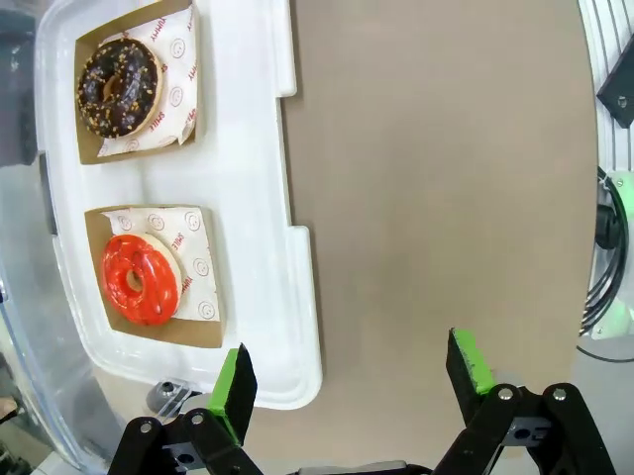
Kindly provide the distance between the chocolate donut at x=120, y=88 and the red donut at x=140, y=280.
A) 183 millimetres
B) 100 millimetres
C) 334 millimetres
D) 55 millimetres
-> A
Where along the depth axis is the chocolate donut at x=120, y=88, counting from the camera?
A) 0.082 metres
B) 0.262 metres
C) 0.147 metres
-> B
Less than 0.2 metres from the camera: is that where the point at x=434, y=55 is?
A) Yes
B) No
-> B
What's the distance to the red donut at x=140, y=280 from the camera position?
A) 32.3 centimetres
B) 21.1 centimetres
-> A
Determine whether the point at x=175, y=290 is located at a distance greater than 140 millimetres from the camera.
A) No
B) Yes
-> B
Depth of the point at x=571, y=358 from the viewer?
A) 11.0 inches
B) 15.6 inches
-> A
